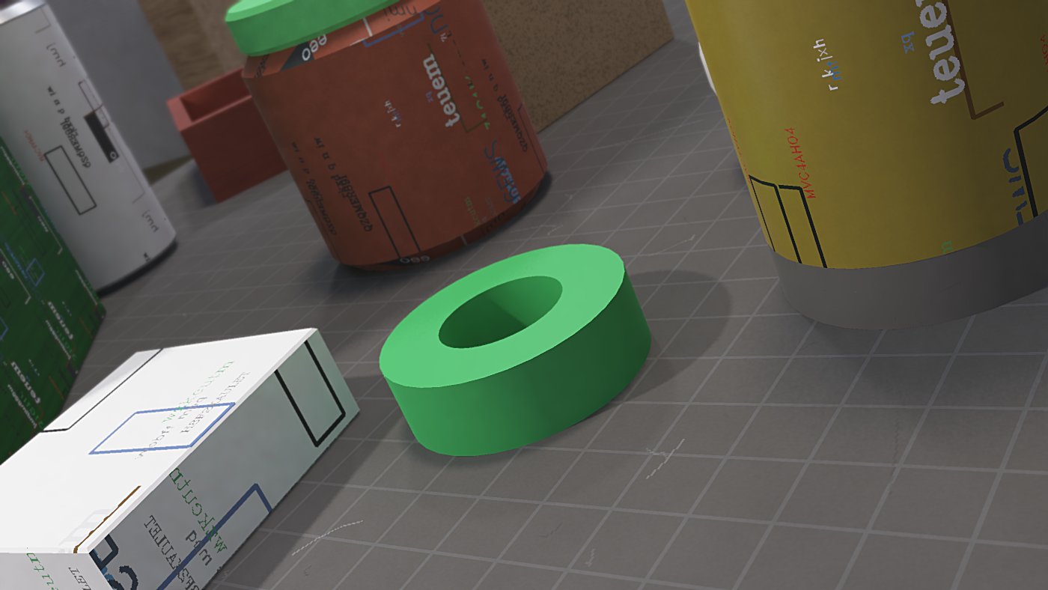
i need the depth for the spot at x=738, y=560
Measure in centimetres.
About 19.6 centimeters

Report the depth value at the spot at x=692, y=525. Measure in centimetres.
About 20.9 centimeters

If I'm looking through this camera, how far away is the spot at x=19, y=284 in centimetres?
About 40.6 centimeters

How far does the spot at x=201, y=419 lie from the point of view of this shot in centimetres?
About 26.8 centimeters

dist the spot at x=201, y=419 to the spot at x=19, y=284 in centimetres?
About 17.5 centimeters

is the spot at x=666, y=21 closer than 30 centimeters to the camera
No

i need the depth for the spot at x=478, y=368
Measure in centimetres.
About 25.5 centimeters

